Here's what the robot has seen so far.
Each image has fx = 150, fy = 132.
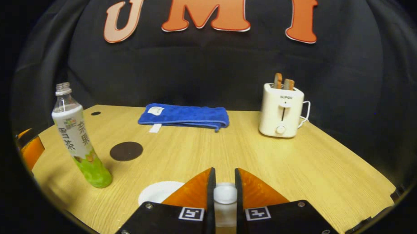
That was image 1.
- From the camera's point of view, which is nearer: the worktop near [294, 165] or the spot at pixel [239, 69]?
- the worktop near [294, 165]
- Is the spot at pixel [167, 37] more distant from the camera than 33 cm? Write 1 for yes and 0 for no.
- 1
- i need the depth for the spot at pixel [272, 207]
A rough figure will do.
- 7 cm
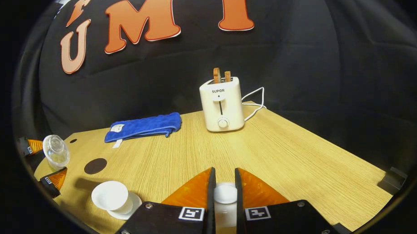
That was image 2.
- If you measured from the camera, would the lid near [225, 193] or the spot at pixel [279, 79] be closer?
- the lid near [225, 193]
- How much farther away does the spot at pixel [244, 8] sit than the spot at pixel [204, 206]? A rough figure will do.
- 38 cm
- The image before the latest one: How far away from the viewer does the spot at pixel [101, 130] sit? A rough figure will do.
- 41 cm
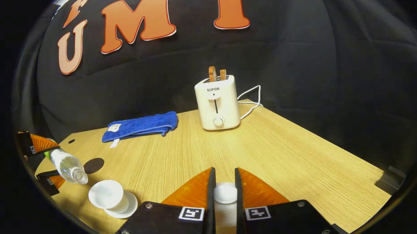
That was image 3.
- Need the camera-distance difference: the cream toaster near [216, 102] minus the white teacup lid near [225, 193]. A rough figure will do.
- 31 cm
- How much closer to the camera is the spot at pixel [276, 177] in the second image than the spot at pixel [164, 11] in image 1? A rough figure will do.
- 22 cm
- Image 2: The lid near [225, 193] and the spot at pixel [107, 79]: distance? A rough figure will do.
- 71 cm
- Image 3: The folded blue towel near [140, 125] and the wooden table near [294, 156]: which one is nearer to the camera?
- the wooden table
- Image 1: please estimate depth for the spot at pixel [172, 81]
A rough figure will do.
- 61 cm
